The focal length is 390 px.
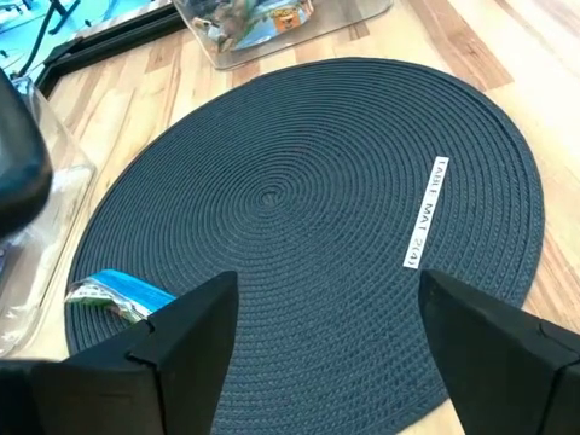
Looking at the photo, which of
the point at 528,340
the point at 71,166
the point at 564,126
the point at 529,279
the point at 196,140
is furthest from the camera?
the point at 71,166

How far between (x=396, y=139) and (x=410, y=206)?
0.07 metres

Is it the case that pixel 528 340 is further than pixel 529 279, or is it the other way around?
pixel 529 279

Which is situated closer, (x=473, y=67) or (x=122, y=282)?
(x=122, y=282)

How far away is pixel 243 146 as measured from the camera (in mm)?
380

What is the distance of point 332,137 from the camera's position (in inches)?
13.70

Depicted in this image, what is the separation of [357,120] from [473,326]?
296mm

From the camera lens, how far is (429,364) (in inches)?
8.20

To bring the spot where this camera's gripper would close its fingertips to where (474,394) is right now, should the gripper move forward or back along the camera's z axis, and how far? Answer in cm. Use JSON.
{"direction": "back", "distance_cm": 3.0}

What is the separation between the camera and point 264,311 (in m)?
0.26

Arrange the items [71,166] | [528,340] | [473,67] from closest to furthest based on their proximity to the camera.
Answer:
1. [528,340]
2. [473,67]
3. [71,166]

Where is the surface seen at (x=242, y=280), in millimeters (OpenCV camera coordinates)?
(-34, 46, 282)

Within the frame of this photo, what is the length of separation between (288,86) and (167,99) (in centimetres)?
16.8

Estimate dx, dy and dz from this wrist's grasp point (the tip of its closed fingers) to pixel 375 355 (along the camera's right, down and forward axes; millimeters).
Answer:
(37, 58, 111)

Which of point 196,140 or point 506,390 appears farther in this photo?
point 196,140

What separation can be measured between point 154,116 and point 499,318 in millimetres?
475

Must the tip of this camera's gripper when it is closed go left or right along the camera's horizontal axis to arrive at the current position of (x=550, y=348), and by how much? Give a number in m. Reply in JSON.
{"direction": "right", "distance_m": 0.031}

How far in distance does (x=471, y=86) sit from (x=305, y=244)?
20.4 centimetres

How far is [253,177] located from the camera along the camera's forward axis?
34.8 centimetres

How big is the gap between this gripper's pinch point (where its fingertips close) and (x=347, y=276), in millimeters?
152

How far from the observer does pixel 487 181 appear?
26.9cm

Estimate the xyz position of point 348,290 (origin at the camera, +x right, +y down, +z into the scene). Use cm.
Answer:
(3.8, 4.7, 25.1)

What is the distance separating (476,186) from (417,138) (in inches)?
2.67

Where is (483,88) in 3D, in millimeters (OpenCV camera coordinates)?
(165, -109, 328)

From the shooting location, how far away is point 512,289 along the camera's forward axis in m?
0.22

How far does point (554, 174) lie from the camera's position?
0.846 ft

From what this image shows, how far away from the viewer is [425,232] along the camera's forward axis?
25.9 centimetres
